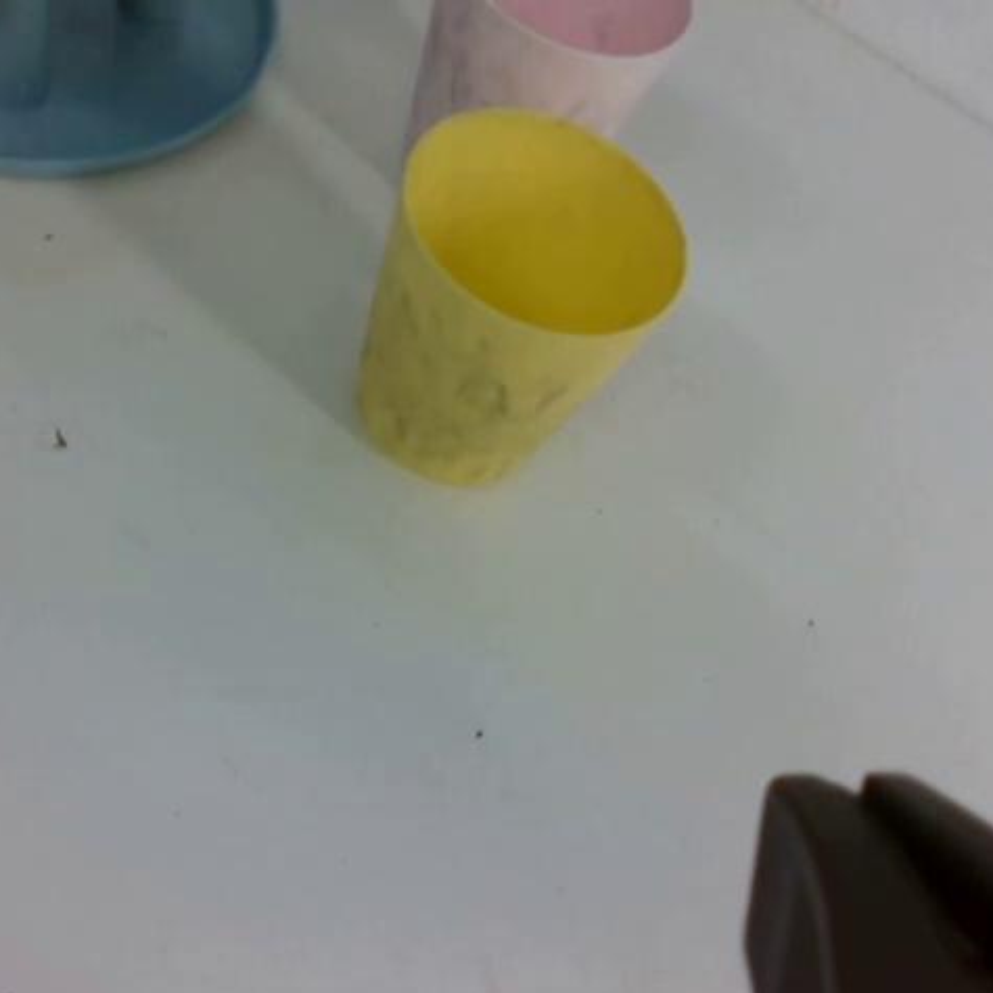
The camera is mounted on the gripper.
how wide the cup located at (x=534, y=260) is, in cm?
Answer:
6.9 cm.
